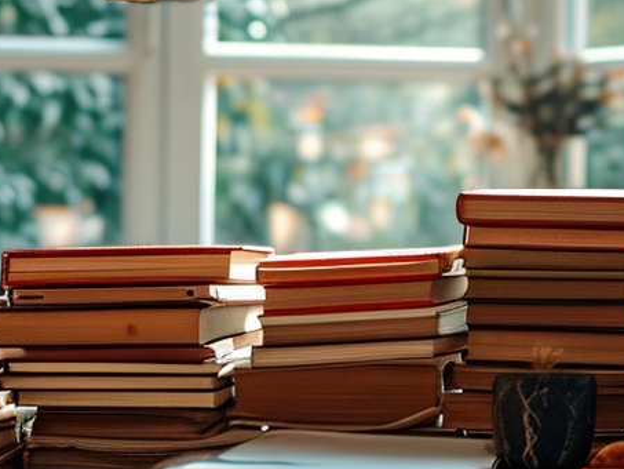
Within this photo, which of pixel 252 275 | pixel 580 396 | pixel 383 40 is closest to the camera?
pixel 580 396

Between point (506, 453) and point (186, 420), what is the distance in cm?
27

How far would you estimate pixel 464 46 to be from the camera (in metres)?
3.52

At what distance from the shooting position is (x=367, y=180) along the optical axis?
11.7 ft

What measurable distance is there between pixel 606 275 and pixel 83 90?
2309 millimetres

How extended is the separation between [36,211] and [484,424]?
2283 mm

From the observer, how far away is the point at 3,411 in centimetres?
146

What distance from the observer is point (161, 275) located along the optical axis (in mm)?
1447

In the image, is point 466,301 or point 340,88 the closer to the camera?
point 466,301

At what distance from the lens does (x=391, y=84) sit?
353cm

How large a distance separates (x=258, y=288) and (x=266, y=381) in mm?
191

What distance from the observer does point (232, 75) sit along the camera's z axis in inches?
140

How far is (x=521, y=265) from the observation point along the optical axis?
1.41 meters

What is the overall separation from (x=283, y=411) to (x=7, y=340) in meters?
0.22

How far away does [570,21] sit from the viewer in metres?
3.45

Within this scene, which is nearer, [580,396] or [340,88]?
[580,396]

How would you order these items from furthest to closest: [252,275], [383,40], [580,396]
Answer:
[383,40] > [252,275] > [580,396]

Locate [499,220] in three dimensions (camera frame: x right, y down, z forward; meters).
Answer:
(0.15, -0.01, 1.41)

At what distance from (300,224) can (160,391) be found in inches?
84.3

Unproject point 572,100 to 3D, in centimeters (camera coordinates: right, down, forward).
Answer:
(47, -24, 323)

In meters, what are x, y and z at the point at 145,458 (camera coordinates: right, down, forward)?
(-0.13, 0.17, 1.43)

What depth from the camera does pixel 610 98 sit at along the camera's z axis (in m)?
3.21

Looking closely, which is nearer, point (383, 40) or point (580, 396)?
point (580, 396)
